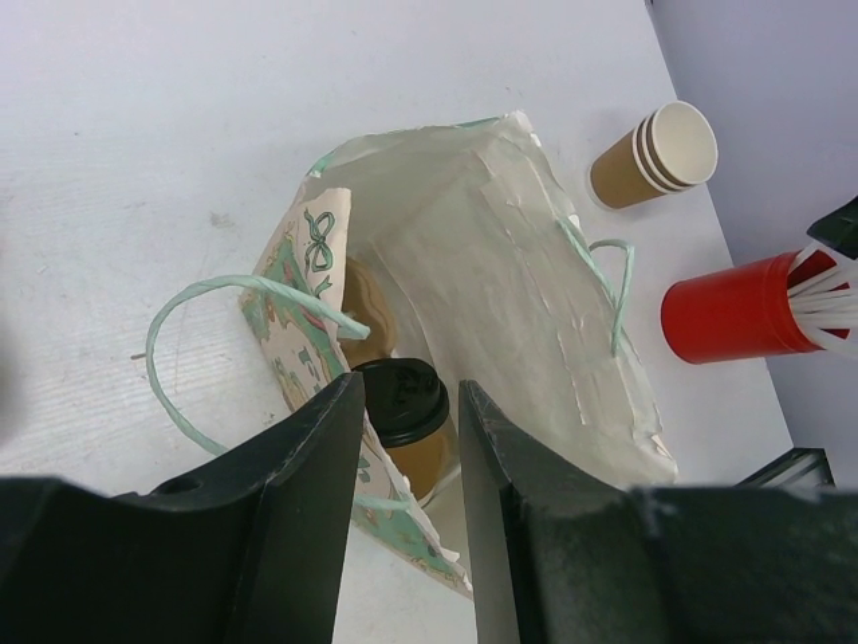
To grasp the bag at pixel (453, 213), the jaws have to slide right.
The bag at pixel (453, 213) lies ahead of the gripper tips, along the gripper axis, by 185 millimetres.
